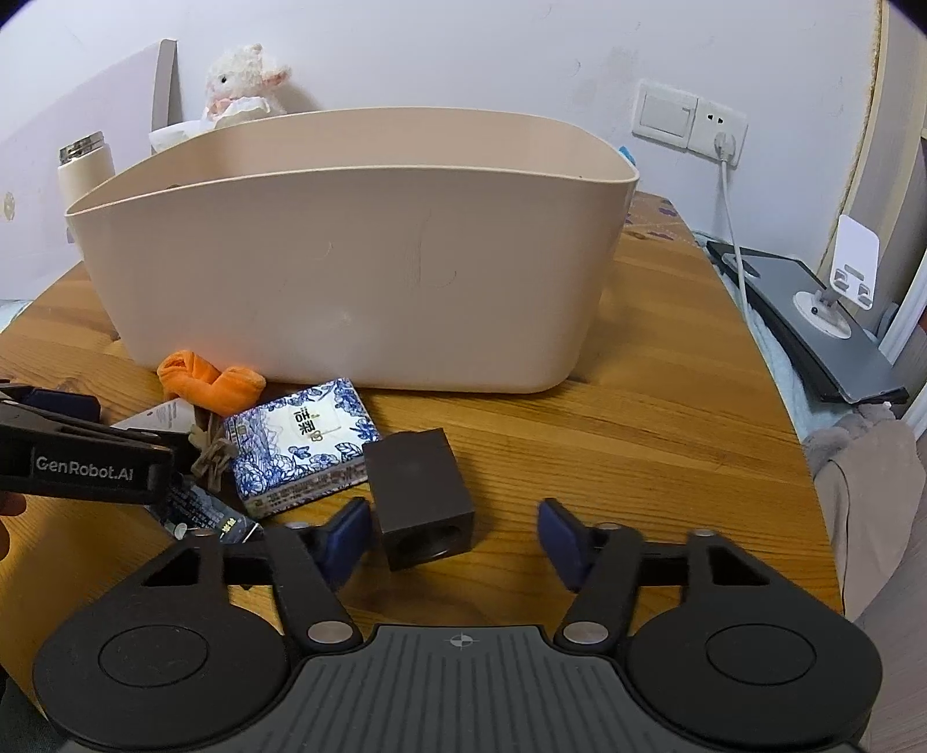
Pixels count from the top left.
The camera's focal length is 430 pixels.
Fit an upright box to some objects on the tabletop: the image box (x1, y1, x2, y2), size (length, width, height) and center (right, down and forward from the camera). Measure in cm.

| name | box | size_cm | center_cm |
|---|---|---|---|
| dark brown box | [363, 429, 475, 570] | [4.1, 3.1, 3.3] | [-1.8, 4.8, 15.8] |

